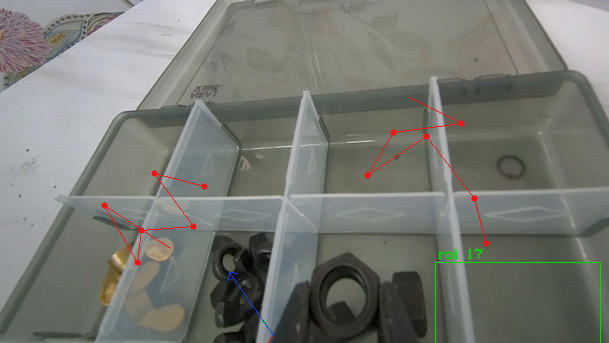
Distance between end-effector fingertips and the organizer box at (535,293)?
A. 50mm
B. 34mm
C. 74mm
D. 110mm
D
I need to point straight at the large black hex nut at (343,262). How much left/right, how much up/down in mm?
Right 2mm and up 8mm.
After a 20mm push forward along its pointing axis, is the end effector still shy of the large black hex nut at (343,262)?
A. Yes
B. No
B
